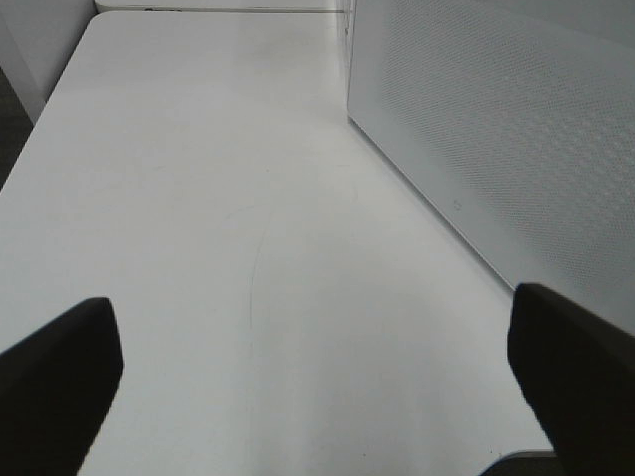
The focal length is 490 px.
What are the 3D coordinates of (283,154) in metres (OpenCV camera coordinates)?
(-0.036, -0.089, 0.521)

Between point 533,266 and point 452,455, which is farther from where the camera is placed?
point 533,266

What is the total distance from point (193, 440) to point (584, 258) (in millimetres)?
288

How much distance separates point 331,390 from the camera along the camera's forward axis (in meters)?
0.366

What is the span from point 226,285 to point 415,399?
176mm

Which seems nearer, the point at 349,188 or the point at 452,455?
the point at 452,455

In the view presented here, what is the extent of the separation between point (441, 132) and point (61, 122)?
0.420 metres

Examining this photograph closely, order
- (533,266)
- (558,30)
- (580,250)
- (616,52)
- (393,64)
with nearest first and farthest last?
(616,52), (558,30), (580,250), (533,266), (393,64)

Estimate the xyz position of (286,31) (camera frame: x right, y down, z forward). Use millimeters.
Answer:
(-43, -286, 674)

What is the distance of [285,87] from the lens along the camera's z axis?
1.953ft

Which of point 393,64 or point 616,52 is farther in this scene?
point 393,64

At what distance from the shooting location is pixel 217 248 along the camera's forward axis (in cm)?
44.5

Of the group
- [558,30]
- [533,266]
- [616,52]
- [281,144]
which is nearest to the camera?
[616,52]

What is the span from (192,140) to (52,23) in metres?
0.263

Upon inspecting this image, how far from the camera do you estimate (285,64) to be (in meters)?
0.626

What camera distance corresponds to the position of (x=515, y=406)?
35.9 cm

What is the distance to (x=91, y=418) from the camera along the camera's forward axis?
0.358 ft

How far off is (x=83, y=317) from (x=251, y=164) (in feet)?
1.370

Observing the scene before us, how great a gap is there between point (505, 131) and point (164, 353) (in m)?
0.301

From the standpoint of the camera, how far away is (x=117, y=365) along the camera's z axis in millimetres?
122

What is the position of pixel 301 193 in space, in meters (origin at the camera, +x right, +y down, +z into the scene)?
(-0.016, -0.044, 0.487)

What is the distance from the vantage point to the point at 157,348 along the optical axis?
0.386 m

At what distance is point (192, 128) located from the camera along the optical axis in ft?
1.800
